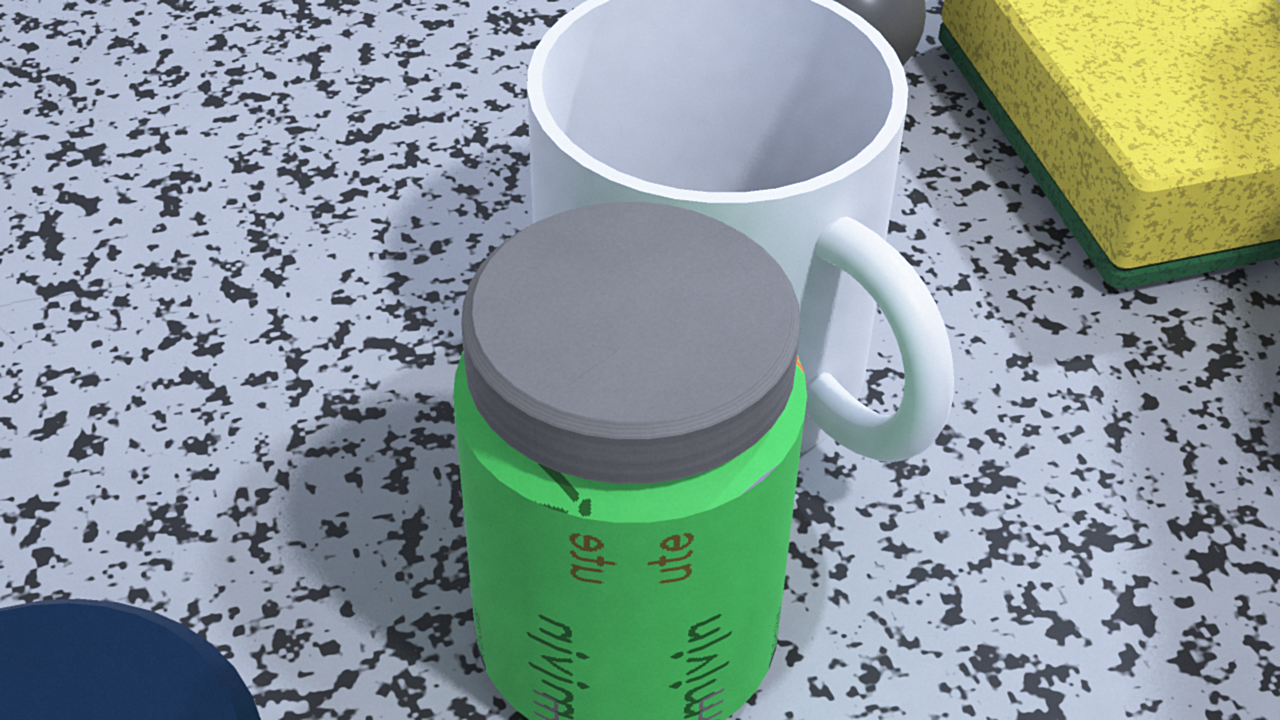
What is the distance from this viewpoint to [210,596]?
0.368 metres

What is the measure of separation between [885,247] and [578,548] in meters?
0.093

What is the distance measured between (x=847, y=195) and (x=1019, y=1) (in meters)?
0.146

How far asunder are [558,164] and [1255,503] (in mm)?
176

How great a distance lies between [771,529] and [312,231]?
0.624 ft

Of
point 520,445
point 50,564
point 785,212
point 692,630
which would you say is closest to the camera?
point 520,445

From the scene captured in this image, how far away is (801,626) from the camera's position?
1.195ft

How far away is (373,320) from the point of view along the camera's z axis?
0.427 m

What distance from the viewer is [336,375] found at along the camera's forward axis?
41.4 centimetres

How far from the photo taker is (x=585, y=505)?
286 mm

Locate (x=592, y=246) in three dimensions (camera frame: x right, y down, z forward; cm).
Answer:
(-0.8, -2.0, 30.4)

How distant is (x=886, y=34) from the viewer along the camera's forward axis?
46.8 cm

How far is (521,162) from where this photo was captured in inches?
18.55

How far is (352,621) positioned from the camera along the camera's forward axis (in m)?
0.364

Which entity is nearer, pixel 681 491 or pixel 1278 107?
pixel 681 491

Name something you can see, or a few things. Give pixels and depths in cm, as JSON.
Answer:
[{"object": "jar", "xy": [628, 462], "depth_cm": 27.9}]

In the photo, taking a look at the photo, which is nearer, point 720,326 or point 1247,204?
point 720,326

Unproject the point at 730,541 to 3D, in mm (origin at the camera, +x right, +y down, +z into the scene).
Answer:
(16, 31, 298)
